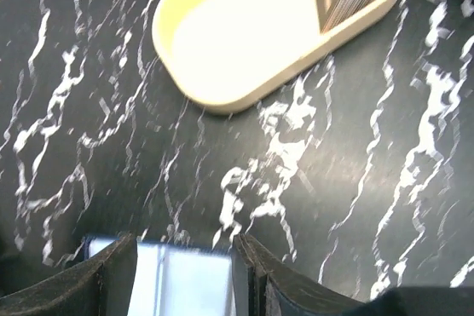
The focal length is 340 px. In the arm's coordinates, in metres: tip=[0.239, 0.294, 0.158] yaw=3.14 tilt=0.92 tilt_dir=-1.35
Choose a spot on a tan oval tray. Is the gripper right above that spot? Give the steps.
Tan oval tray: at (224, 80)
Going straight down, the gripper lands at: (233, 223)
Gap right in the image ≈ -0.006 m
Gap up in the image ≈ 0.121 m
Image right, in the arm's axes = (cos(yaw), sin(yaw)) = (cos(3.14), sin(3.14)) = (-1.000, 0.002)
Image up, in the arm's axes = (-sin(yaw), cos(yaw)) = (-0.002, -1.000)
Move = gap right × image right + gap up × image up = -0.006 × (-1.000, 0.002) + 0.121 × (-0.002, -1.000) = (0.006, -0.121) m
Goal = tip + move = (0.239, 0.294) + (0.006, -0.121) = (0.245, 0.173) m
Length of the move = √(0.006² + (-0.121)²) = 0.121 m
Lined up (within 0.02 m)? 0.121 ≥ 0.02, so no
